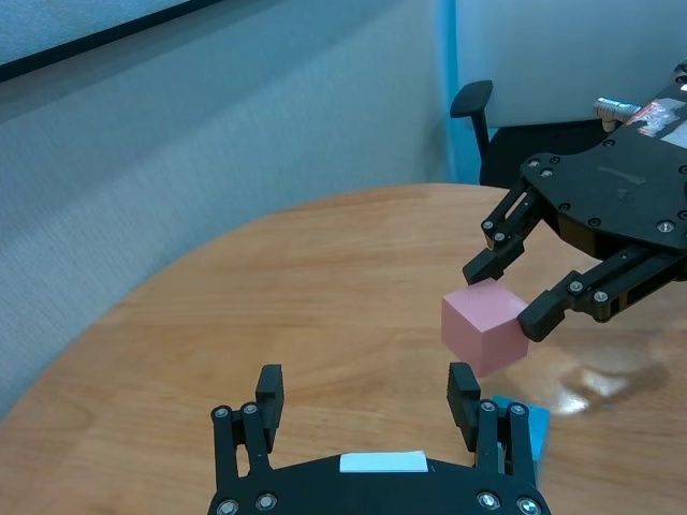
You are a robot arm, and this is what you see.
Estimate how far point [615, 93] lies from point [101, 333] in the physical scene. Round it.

roughly 52 in

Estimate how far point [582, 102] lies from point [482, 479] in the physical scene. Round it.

roughly 52 in

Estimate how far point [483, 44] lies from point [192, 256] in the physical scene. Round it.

roughly 41 in

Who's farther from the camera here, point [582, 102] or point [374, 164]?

point [582, 102]

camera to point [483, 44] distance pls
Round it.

roughly 46 in

